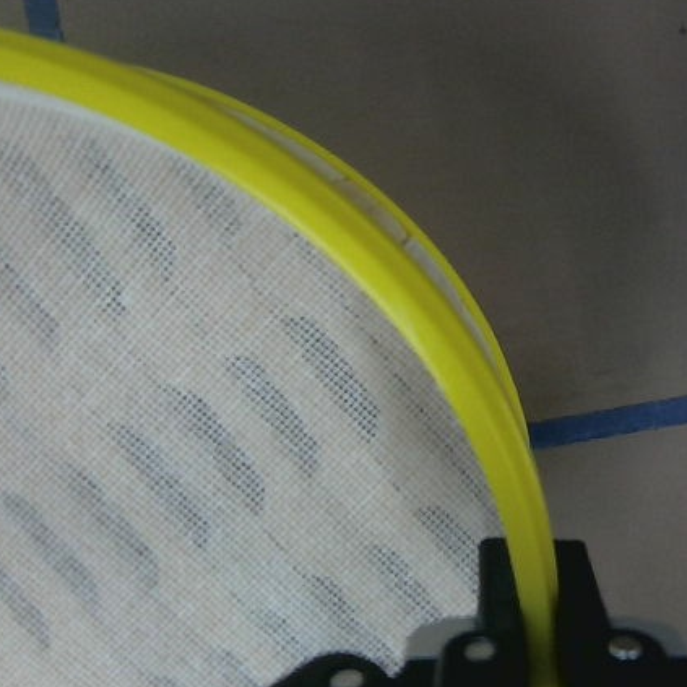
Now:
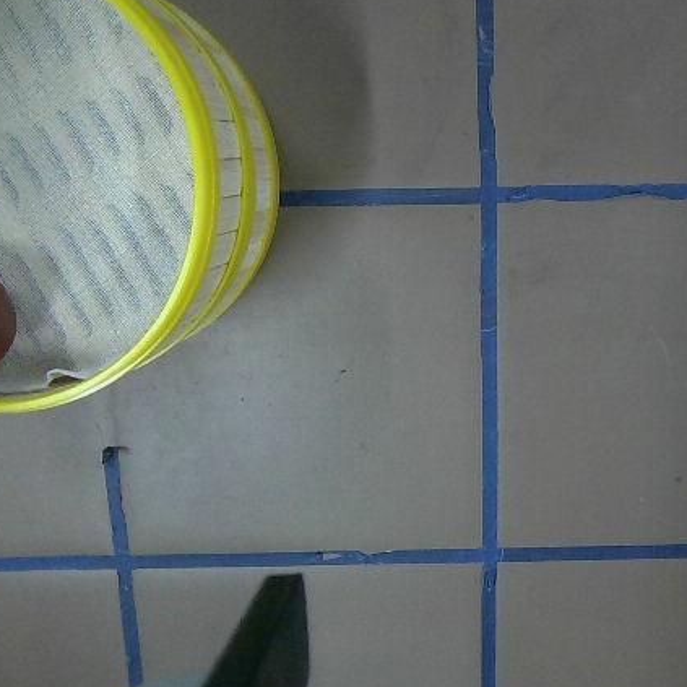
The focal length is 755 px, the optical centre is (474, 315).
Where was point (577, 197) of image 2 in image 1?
out of view
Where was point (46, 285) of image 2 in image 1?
out of view
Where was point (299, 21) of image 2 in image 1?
[497, 139]
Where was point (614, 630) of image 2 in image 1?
out of view
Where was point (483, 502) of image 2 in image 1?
out of view
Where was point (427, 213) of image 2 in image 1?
out of view
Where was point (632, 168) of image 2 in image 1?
out of view
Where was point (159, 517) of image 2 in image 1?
out of view
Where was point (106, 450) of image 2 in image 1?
out of view
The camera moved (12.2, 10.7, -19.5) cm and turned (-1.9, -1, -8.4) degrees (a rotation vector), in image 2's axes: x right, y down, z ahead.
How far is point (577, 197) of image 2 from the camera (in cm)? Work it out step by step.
Same point in image 1: out of view, so can't triangulate
Estimated depth ≈ 46.0 cm
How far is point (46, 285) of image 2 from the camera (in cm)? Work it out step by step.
Same point in image 1: out of view, so can't triangulate
Estimated depth ≈ 38.0 cm
